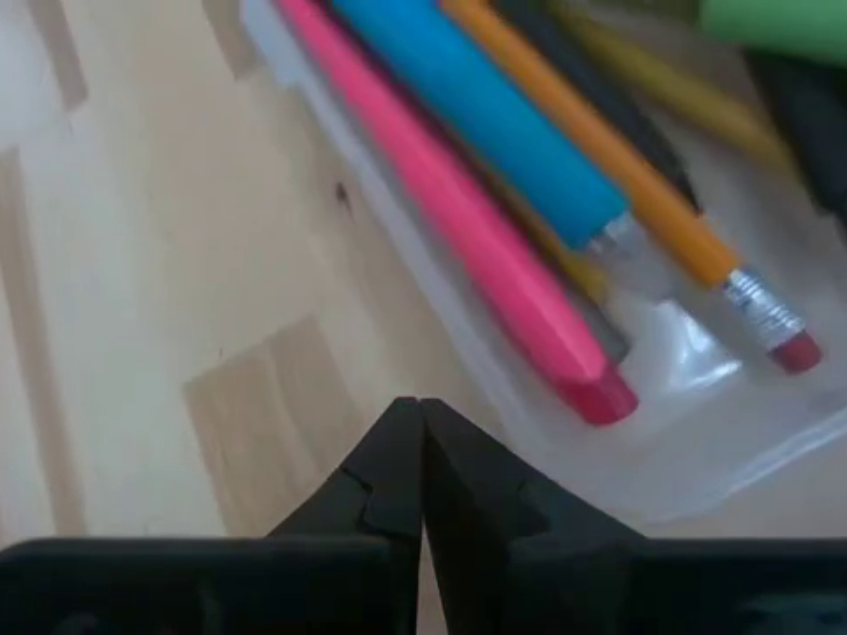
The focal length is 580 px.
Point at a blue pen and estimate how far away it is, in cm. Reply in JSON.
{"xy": [434, 59], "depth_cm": 11.8}
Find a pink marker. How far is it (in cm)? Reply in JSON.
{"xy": [509, 274], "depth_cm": 11.1}
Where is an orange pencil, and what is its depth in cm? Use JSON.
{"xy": [697, 247], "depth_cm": 10.5}
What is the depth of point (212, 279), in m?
0.14
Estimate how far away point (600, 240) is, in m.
0.11
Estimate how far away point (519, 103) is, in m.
0.11
